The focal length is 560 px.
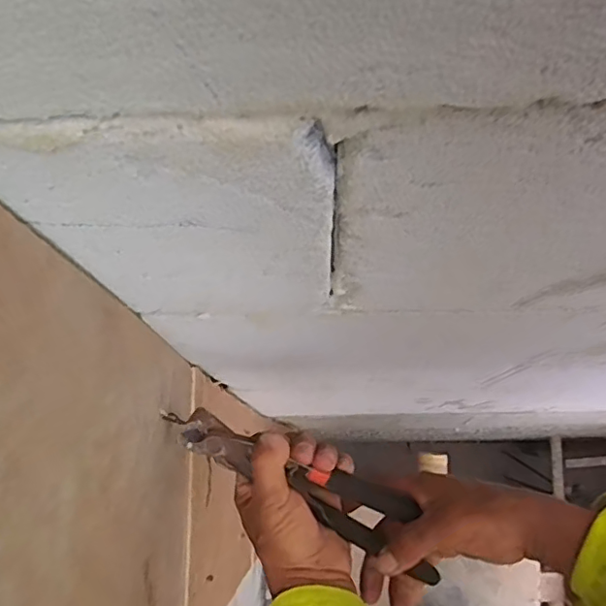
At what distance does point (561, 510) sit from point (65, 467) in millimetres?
325

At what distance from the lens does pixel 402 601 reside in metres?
0.402

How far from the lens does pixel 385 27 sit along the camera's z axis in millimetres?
107

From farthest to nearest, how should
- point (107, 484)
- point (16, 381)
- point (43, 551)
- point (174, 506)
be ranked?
point (174, 506)
point (107, 484)
point (43, 551)
point (16, 381)

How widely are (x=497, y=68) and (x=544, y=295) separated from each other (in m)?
0.206

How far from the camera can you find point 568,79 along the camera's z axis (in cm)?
12.2

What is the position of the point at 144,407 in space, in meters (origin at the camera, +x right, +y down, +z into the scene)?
(-0.101, 0.067, 0.355)

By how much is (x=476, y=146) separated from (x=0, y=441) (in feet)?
0.567

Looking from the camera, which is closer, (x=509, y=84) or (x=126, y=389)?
(x=509, y=84)

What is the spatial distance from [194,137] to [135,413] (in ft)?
0.758

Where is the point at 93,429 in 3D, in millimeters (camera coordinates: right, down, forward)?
(-98, 59, 260)

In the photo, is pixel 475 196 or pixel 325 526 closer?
pixel 475 196

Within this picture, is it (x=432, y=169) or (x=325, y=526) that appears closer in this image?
(x=432, y=169)

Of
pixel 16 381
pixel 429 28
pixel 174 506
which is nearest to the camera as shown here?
pixel 429 28

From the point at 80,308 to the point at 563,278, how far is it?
22.6 cm

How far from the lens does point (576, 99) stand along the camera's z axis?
0.129m

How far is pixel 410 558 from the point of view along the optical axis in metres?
0.367

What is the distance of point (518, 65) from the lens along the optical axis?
0.118 m

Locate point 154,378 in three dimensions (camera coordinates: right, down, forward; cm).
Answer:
(-10.1, 5.2, 38.1)

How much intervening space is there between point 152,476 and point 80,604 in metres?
0.125

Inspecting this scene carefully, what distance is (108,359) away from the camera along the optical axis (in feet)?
0.915

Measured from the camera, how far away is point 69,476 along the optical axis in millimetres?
237

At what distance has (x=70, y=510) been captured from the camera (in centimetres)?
23.8
